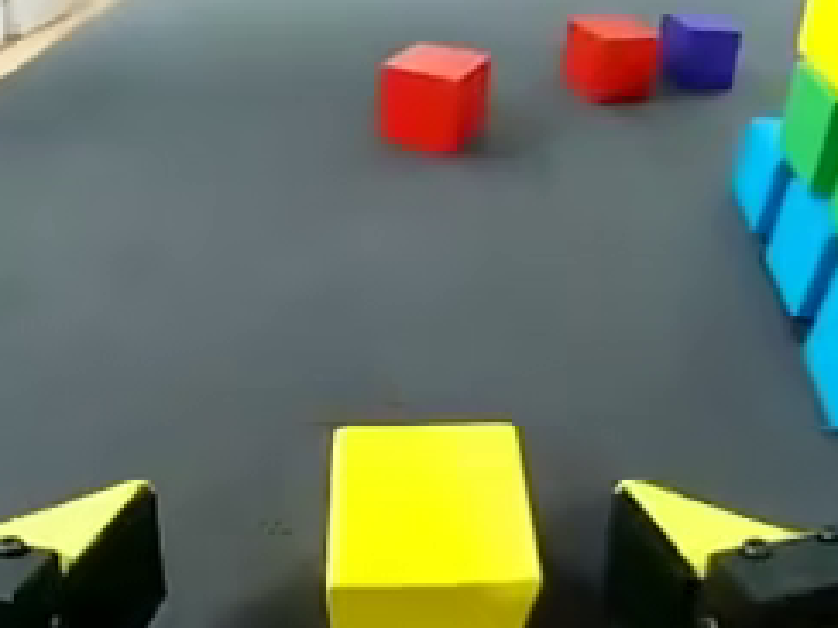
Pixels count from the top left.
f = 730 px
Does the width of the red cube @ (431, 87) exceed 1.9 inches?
nope

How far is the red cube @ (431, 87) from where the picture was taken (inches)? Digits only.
10

